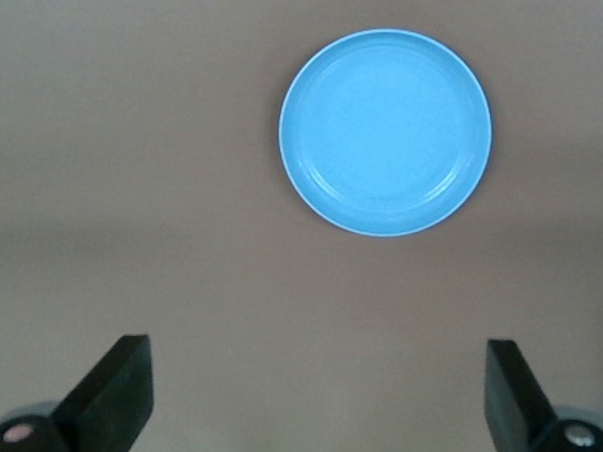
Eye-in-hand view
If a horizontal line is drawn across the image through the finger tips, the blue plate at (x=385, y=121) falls above it.
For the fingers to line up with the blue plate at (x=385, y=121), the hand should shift 3.7 centimetres right.
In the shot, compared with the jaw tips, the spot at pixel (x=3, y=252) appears higher.
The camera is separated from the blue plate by 54.6 centimetres.
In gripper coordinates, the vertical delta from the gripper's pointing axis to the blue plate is 3.9 centimetres up.
